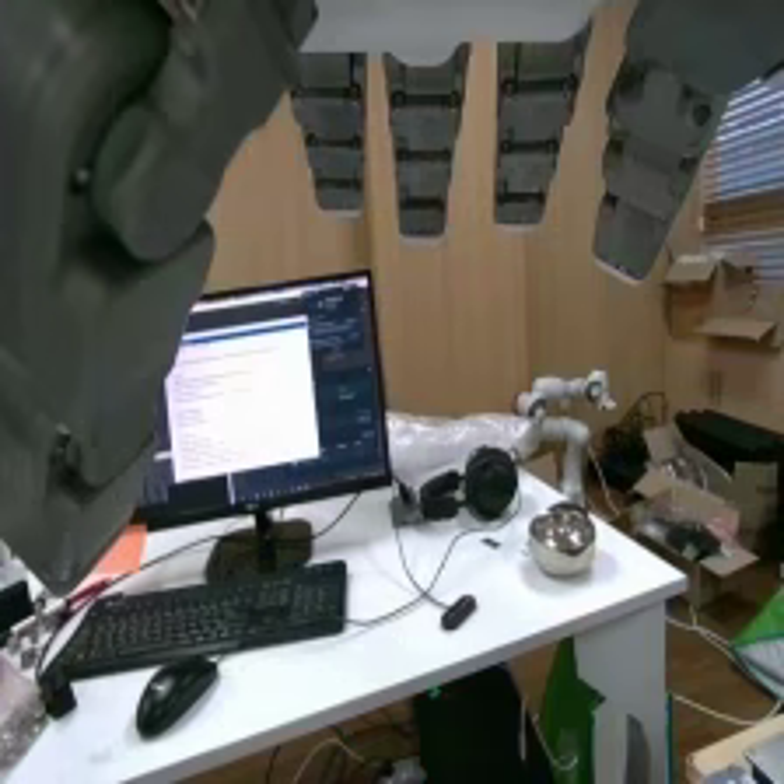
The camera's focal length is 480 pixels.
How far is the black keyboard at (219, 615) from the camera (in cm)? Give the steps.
Physical size ≈ 43.8 cm
Opposite edges: (71, 641), (343, 595)
Apparent size = √((343 − 71)² + (641 − 595)²) = 276 px
Depth = focal length × physical size ÷ apparent size = 480 × 43.8 ÷ 276 = 76.2 cm
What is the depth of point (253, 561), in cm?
91.6
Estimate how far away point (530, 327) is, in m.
2.991
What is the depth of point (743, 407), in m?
2.703
